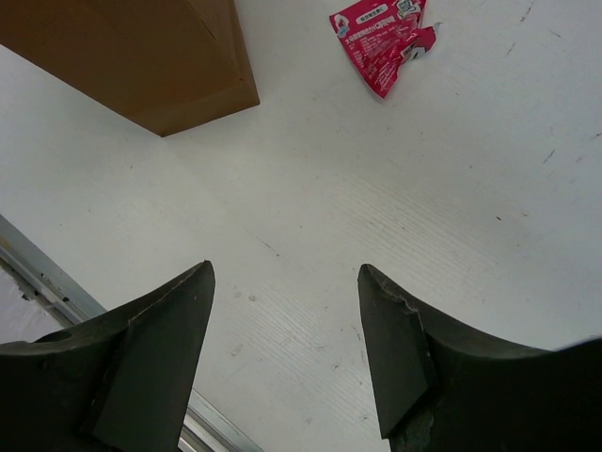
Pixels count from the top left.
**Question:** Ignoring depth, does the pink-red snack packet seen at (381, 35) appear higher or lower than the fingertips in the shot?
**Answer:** higher

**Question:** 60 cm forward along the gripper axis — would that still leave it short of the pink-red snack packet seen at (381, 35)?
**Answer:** no

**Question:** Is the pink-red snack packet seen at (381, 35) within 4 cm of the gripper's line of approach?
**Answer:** no

